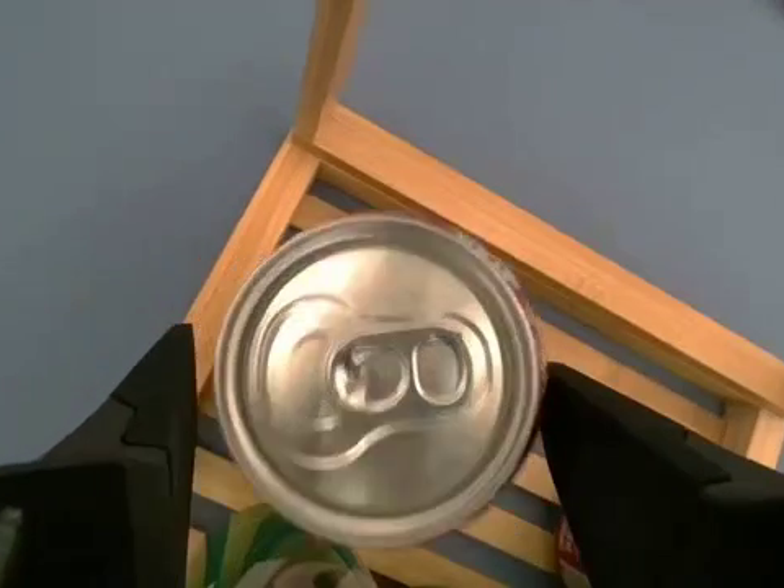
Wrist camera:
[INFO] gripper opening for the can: 2.1 inches
